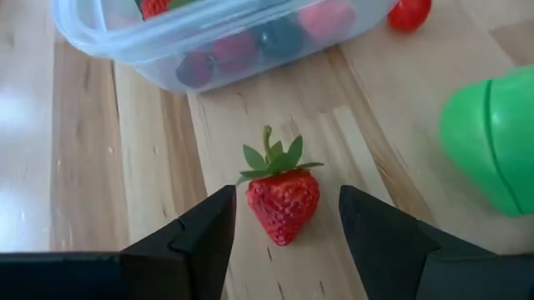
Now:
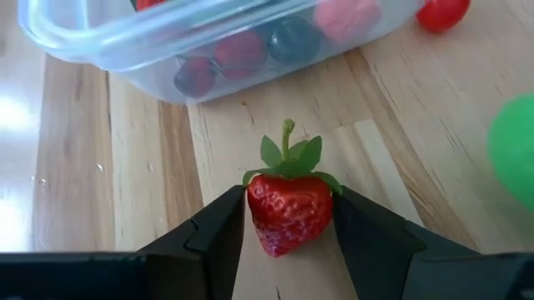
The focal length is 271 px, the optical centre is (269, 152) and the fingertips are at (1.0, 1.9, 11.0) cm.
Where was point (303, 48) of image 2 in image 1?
[289, 46]
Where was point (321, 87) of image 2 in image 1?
[305, 78]
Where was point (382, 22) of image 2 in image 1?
[357, 23]
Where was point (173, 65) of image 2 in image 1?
[174, 60]
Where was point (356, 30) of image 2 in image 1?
[335, 29]
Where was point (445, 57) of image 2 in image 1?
[411, 54]
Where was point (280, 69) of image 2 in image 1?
[270, 63]
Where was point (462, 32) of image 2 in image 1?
[426, 32]
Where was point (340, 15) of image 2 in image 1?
[321, 17]
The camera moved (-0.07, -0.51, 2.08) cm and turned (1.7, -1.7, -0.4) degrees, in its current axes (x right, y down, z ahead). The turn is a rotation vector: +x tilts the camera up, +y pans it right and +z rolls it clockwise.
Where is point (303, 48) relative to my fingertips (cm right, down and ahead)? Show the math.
Match in image 1: (289, 46)
Lens distortion: small
With the camera's turn undone = (289, 46) rotated by (-1.7, 1.7, 0.4) degrees = (298, 55)
Shift in y = 55 - 48 = 7 px, too small to triangulate
Depth ≈ 11.8 cm
Right of the camera = (x - centre x) × depth / focal length = (303 - 269) × 11.8 / 271 = 1.5 cm
Down from the camera = (y - centre y) × depth / focal length = (48 - 152) × 11.8 / 271 = -4.5 cm
From the fingertips = (right, down, depth) - fingertips = (1.5, -4.5, 11.8) - (1.0, 1.9, 11.0) = (0.5, -6.4, 0.8) cm
Would closing now pinch that exact spot? no
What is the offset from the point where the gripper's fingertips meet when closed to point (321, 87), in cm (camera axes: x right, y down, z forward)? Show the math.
Match in image 1: (305, 78)
Lens distortion: small
With the camera's turn undone = (305, 78) rotated by (-1.7, 1.7, 0.4) degrees = (313, 87)
Shift in x = 313 - 321 = -8 px, too small to triangulate
Depth ≈ 13.9 cm
Right of the camera = (x - centre x) × depth / focal length = (321 - 269) × 13.9 / 271 = 2.7 cm
Down from the camera = (y - centre y) × depth / focal length = (87 - 152) × 13.9 / 271 = -3.3 cm
From the fingertips = (right, down, depth) - fingertips = (2.7, -3.3, 13.9) - (1.0, 1.9, 11.0) = (1.7, -5.2, 2.9) cm
Would closing now pinch that exact spot? no
